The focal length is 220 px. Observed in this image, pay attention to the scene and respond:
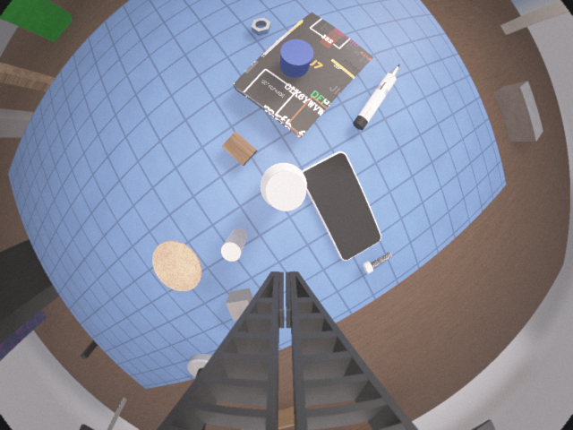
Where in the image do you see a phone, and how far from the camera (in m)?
(342,205), 0.299 m

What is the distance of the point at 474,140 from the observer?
0.295m

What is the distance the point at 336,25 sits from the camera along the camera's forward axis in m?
0.245

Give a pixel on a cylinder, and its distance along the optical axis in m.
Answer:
(234, 245), 0.243 m

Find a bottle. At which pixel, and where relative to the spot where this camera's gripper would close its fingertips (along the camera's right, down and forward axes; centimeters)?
(284,186), offset (-0.1, -5.1, 6.2)

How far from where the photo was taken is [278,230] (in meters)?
0.311

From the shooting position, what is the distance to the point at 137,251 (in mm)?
305

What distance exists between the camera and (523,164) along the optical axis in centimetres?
117.9

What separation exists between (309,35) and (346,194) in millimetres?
240

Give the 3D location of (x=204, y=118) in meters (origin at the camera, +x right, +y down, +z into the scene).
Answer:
(-0.116, -0.136, 0.270)

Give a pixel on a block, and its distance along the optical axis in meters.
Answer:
(239, 148), 0.268 meters

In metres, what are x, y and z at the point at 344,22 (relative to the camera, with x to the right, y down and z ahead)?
(0.093, -0.310, 0.244)

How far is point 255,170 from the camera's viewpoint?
0.291m

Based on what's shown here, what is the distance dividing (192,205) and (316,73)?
253 millimetres

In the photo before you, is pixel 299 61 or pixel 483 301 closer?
pixel 299 61

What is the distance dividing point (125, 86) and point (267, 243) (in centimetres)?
35.6

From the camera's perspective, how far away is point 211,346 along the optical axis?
35.4 centimetres

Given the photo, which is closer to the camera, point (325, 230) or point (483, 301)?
point (325, 230)

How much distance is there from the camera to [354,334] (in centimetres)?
137.5

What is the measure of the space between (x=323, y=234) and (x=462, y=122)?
34.5 centimetres

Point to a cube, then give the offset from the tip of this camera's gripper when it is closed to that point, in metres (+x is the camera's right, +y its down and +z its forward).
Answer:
(238,302), offset (-0.069, 0.098, 0.199)

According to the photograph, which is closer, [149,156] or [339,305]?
[149,156]

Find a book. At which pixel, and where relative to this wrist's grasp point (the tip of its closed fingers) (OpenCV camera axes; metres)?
(310, 87), offset (0.032, -0.197, 0.152)
